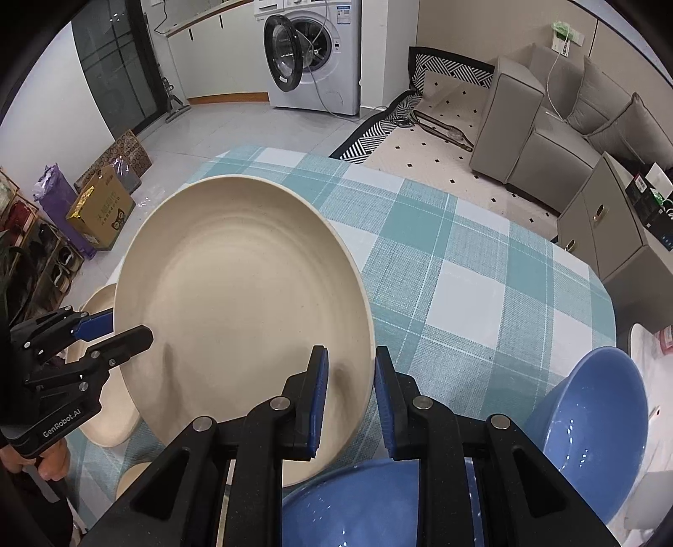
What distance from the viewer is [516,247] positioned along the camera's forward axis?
0.871 ft

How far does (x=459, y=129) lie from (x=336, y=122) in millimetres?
712

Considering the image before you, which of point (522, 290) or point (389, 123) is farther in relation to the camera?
point (389, 123)

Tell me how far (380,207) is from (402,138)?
42.73 inches

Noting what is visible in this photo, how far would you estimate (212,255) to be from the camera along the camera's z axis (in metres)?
0.15

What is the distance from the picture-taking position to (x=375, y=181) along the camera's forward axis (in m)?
0.31

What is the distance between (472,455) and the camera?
0.06 m

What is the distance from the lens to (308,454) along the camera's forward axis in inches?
2.53

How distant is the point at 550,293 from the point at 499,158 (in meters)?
0.91

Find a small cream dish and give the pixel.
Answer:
(130, 483)

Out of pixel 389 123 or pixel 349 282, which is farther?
pixel 389 123

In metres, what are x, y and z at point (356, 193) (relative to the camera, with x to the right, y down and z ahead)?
(0.010, -0.121, 0.302)

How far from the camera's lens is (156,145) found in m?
1.30

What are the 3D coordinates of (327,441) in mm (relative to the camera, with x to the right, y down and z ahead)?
(-12, 81, 122)

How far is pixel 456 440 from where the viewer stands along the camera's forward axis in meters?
0.06

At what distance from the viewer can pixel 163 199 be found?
0.99m

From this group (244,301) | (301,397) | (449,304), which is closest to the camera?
(301,397)
